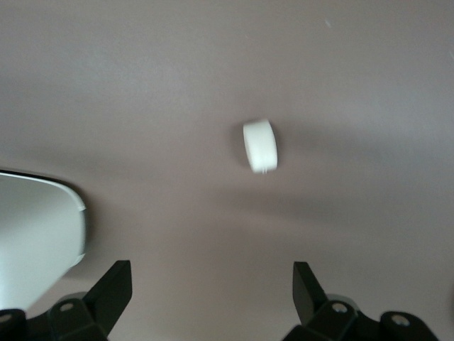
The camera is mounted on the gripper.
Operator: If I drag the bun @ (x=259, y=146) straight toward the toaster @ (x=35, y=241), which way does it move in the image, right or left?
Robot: left
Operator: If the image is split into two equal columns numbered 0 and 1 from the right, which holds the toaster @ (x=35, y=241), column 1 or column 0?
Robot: column 1
